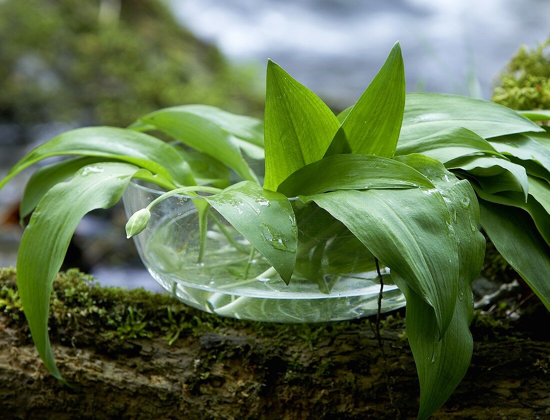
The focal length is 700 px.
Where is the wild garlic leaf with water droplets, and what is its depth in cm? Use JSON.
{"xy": [58, 238], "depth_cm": 47.5}
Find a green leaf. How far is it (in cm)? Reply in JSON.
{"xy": [422, 316], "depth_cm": 42.8}
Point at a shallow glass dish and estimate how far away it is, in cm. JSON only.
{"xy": [250, 272], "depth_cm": 49.8}
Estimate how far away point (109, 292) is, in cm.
60.4
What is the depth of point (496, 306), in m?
0.617
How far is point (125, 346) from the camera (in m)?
0.563
